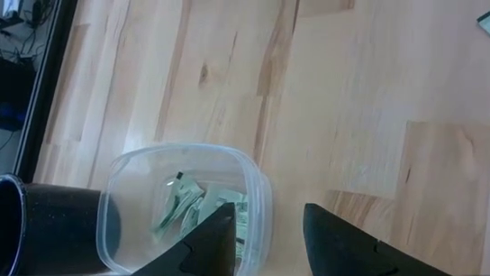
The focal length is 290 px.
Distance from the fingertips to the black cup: two hundred nine millimetres.
